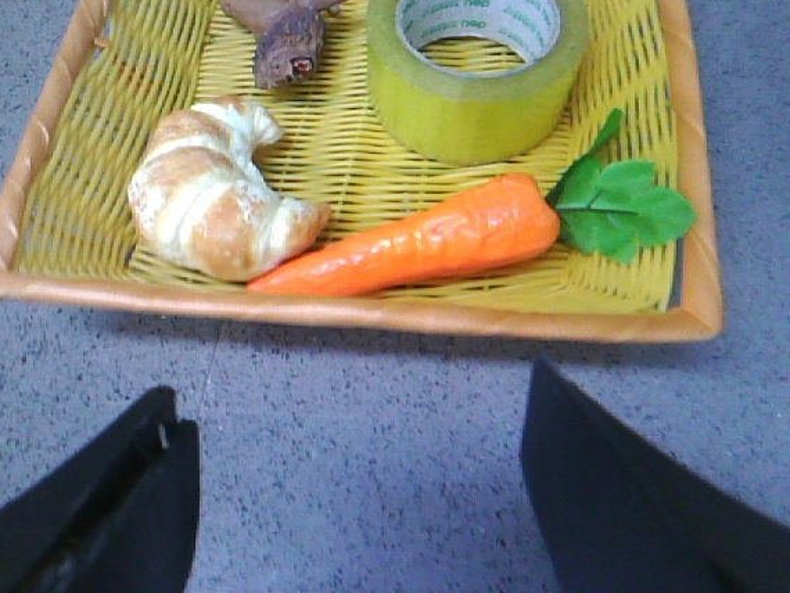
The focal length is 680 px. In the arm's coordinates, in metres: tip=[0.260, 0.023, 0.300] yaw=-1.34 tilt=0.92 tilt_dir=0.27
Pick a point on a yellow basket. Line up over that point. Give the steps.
Yellow basket: pixel (319, 311)
Going straight down, the gripper lands at: (384, 572)
Offset right in the image ≈ -0.019 m
Offset up in the image ≈ 0.081 m
Image right, in the arm's axes = (cos(yaw), sin(yaw)) = (cos(-1.34), sin(-1.34)) = (0.229, -0.973)
Image up, in the arm's axes = (-sin(yaw), cos(yaw)) = (0.973, 0.229)
Move = offset right × image right + offset up × image up = -0.019 × (0.229, -0.973) + 0.081 × (0.973, 0.229) = (0.074, 0.037) m
Target = tip + move = (0.260, 0.023) + (0.074, 0.037) = (0.334, 0.060) m
Length of the move = √(0.074² + 0.037²) = 0.083 m
Lined up already (within 0.02 m)? 0.083 ≥ 0.02, so no
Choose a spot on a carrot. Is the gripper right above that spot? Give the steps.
Carrot: pixel (423, 244)
Going straight down, the gripper lands at: (384, 572)
Offset right in the image ≈ 0.024 m
Offset up in the image ≈ 0.125 m
Image right, in the arm's axes = (cos(yaw), sin(yaw)) = (cos(-1.34), sin(-1.34)) = (0.229, -0.973)
Image up, in the arm's axes = (-sin(yaw), cos(yaw)) = (0.973, 0.229)
Move = offset right × image right + offset up × image up = 0.024 × (0.229, -0.973) + 0.125 × (0.973, 0.229) = (0.127, 0.005) m
Target = tip + move = (0.260, 0.023) + (0.127, 0.005) = (0.387, 0.028) m
Length of the move = √(0.127² + 0.005²) = 0.127 m
Lined up (within 0.02 m)? 0.127 ≥ 0.02, so no
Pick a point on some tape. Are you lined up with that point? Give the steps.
Tape: pixel (477, 53)
Going straight down, the gripper lands at: (384, 572)
Offset right in the image ≈ 0.066 m
Offset up in the image ≈ 0.271 m
Image right, in the arm's axes = (cos(yaw), sin(yaw)) = (cos(-1.34), sin(-1.34)) = (0.229, -0.973)
Image up, in the arm's axes = (-sin(yaw), cos(yaw)) = (0.973, 0.229)
Move = offset right × image right + offset up × image up = 0.066 × (0.229, -0.973) + 0.271 × (0.973, 0.229) = (0.279, -0.002) m
Target = tip + move = (0.260, 0.023) + (0.279, -0.002) = (0.539, 0.021) m
Length of the move = √(0.279² + (-0.002)²) = 0.279 m
Lined up (within 0.02 m)? 0.279 ≥ 0.02, so no
